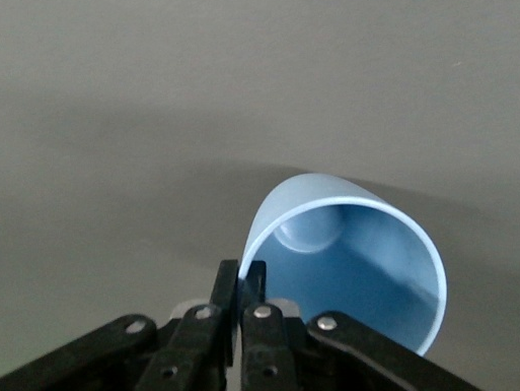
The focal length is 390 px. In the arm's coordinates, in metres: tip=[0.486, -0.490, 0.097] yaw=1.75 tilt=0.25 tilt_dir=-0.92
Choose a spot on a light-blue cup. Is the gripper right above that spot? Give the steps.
Light-blue cup: at (352, 254)
Where the gripper would land: (283, 220)
Offset right in the image ≈ 0.044 m
Offset up in the image ≈ -0.011 m
Image right, in the arm's axes = (cos(yaw), sin(yaw)) = (cos(1.75), sin(1.75)) = (-0.178, 0.984)
Image up, in the arm's axes = (-sin(yaw), cos(yaw)) = (-0.984, -0.178)
Move = offset right × image right + offset up × image up = 0.044 × (-0.178, 0.984) + (-0.011) × (-0.984, -0.178) = (0.003, 0.045) m
New position = tip + move = (0.486, -0.490) + (0.003, 0.045) = (0.489, -0.445) m
Distance to move = √(0.003² + 0.045²) = 0.045 m
Lined up (within 0.02 m)? 0.045 ≥ 0.02, so no
